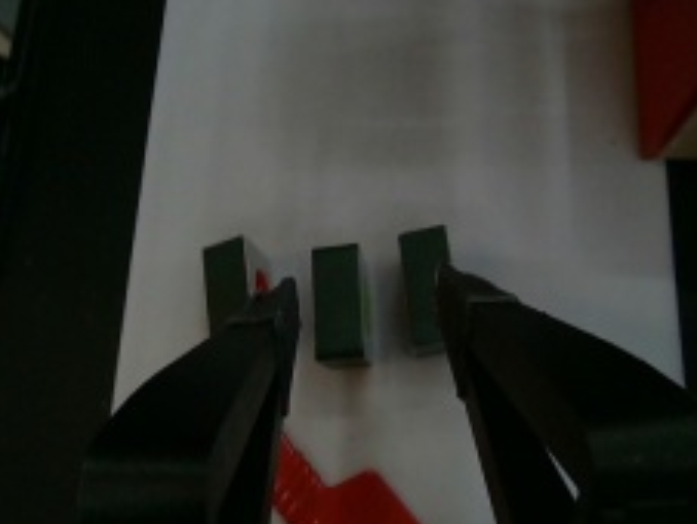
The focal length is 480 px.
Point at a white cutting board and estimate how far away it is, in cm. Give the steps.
Location: (297, 109)
Endpoints: (139, 206), (671, 272)
Span in pixels = sqrt((671 - 139)^2 + (272 - 206)^2) = 536 px
Physical span ≈ 25.4 cm
Depth = focal length * physical span / span in pixels = 480 * 25.4 / 536 = 22.7 cm
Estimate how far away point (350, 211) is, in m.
0.234
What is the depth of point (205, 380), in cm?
8.9
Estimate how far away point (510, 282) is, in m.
0.220
